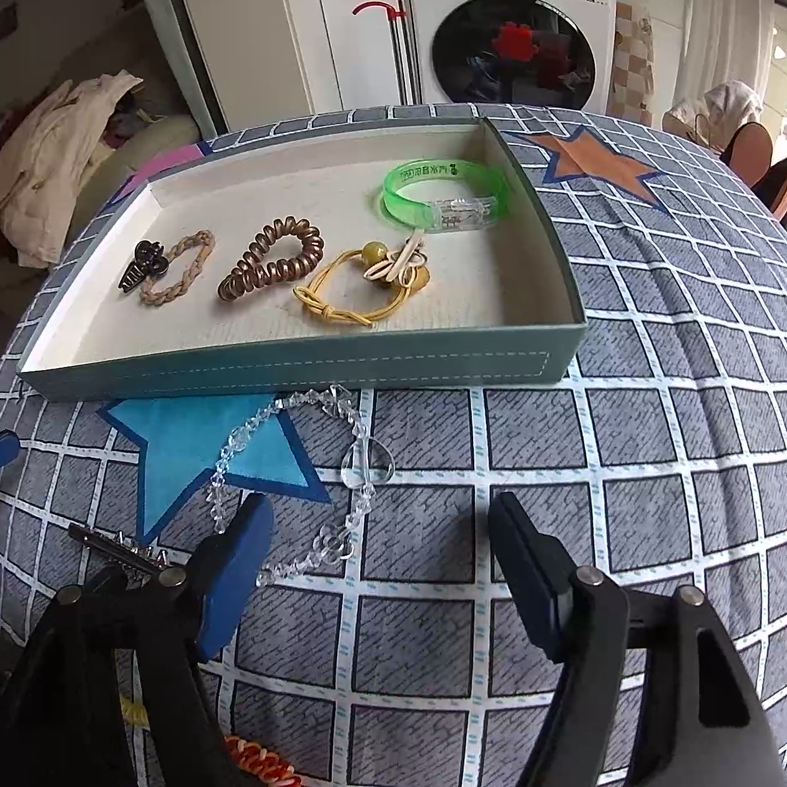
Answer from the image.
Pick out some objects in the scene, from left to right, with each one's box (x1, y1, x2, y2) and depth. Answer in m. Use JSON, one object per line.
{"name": "shallow green box", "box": [17, 119, 586, 401], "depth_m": 0.164}
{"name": "black hair clip", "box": [119, 240, 169, 293], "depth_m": 0.201}
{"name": "braided beige bracelet", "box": [140, 230, 215, 306], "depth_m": 0.216}
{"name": "clear crystal bead bracelet", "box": [207, 385, 394, 587], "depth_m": 0.124}
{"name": "brown spiral hair tie", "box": [217, 216, 324, 302], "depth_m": 0.166}
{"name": "yellow hair tie", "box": [293, 242, 431, 327], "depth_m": 0.163}
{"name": "green plastic bracelet", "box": [383, 160, 509, 232], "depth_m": 0.185}

